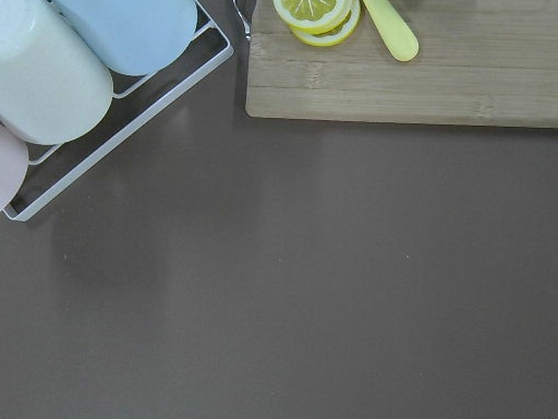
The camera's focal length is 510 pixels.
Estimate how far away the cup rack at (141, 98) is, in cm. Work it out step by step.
True span: about 23.2 cm
Edge pixels: (5, 212), (215, 24)
Span in the image = sqrt((215 - 5)^2 + (212 - 24)^2) = 282 px
Distance = focal length * true span / span in the image = 510 * 23.2 / 282 = 42.0 cm
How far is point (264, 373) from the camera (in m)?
0.39
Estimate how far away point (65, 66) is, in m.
0.30
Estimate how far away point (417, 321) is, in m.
0.39
